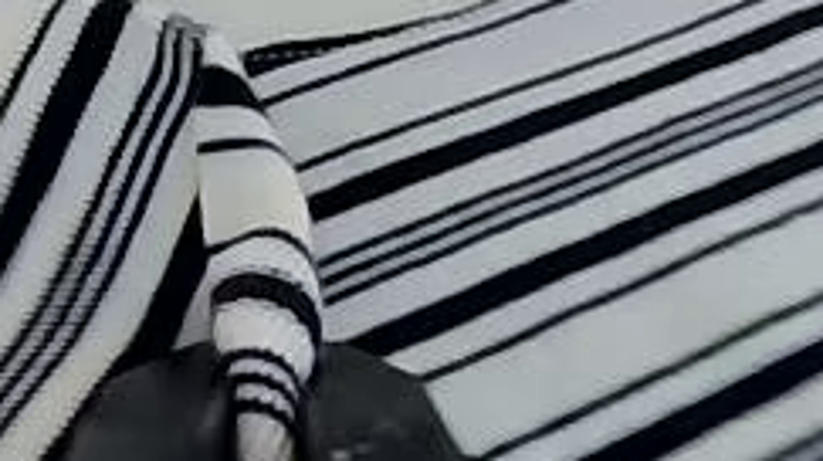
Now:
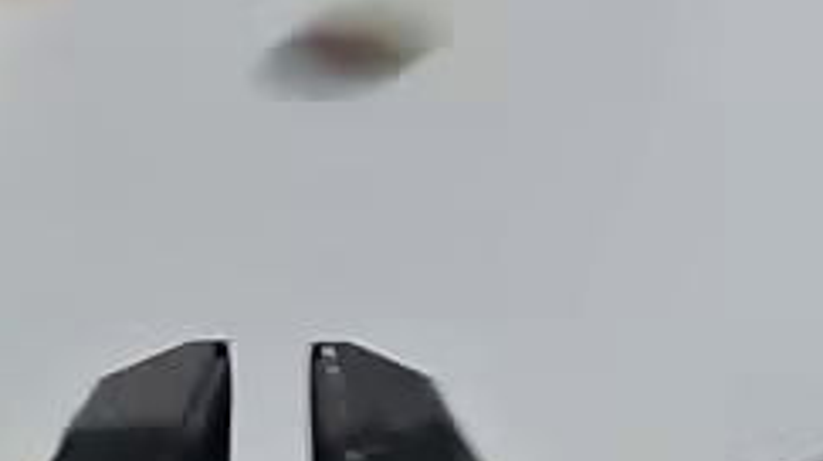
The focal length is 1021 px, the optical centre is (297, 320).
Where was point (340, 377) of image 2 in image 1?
on the gripper
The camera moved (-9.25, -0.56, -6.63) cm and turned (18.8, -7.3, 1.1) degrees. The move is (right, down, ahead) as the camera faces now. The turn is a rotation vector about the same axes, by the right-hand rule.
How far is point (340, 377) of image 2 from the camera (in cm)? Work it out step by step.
In image 1: it moves with the camera, so can't triangulate
Estimated depth ~ 8.5 cm
